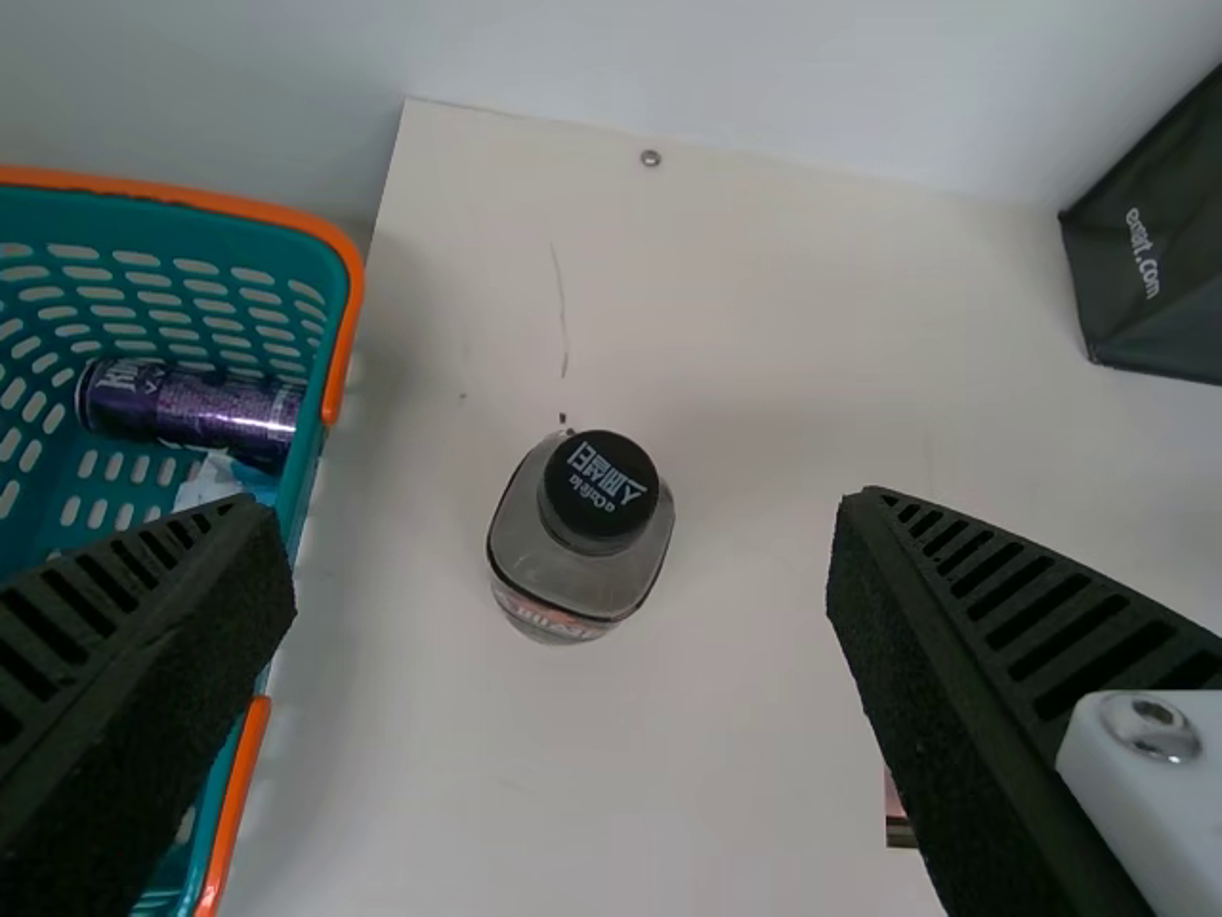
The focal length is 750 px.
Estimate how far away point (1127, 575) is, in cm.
44.7
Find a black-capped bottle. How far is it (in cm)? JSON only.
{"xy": [579, 533], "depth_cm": 23.3}
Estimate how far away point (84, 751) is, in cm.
6.8
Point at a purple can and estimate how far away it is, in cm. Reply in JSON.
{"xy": [128, 400], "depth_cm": 47.9}
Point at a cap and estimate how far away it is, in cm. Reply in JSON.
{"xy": [600, 478], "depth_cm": 23.9}
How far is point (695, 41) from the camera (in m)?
0.45
